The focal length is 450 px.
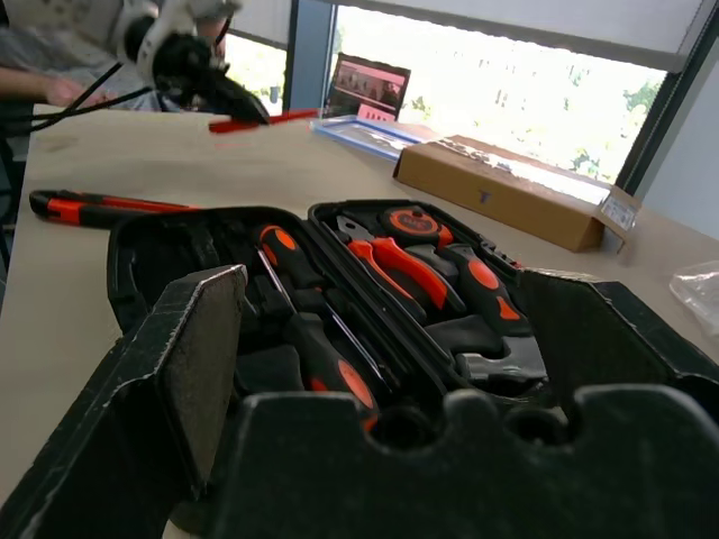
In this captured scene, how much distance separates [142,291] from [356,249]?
0.502 feet

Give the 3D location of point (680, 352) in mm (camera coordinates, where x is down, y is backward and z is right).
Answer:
(12, -61, 46)

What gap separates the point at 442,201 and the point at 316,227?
25.0 cm

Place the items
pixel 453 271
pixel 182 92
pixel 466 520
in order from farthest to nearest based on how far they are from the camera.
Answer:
pixel 182 92 > pixel 453 271 > pixel 466 520

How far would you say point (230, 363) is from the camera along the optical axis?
3.54 inches

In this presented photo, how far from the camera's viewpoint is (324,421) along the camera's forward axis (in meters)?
0.050

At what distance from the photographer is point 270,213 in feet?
1.182

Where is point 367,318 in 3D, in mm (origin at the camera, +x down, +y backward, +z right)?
(32, -273, 9)

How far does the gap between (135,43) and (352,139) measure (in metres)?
0.370

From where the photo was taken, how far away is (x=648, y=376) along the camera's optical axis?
0.061 m

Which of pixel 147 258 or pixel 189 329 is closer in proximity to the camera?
pixel 189 329

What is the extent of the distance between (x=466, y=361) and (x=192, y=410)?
206mm

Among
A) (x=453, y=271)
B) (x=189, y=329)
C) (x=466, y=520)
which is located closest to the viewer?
(x=466, y=520)

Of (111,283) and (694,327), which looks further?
(694,327)

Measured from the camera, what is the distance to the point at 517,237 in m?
0.499

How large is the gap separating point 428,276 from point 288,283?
103 millimetres

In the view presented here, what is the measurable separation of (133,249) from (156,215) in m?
0.032

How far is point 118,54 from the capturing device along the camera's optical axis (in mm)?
409

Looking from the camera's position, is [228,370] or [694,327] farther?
[694,327]

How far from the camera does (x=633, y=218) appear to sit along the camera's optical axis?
0.555 m

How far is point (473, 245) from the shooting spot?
15.61 inches

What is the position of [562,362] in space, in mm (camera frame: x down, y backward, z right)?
(18, -83, 40)

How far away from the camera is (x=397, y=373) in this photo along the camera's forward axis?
0.793 ft
